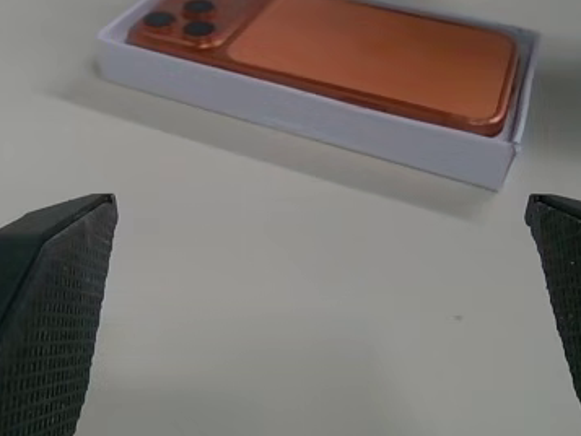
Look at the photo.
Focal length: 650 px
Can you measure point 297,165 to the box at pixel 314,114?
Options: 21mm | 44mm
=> 21mm
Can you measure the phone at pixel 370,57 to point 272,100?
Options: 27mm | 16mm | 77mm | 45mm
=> 45mm
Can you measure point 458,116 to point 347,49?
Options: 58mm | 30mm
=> 58mm
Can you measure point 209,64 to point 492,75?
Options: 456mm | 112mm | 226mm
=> 112mm
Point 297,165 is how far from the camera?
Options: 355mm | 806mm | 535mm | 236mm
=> 236mm
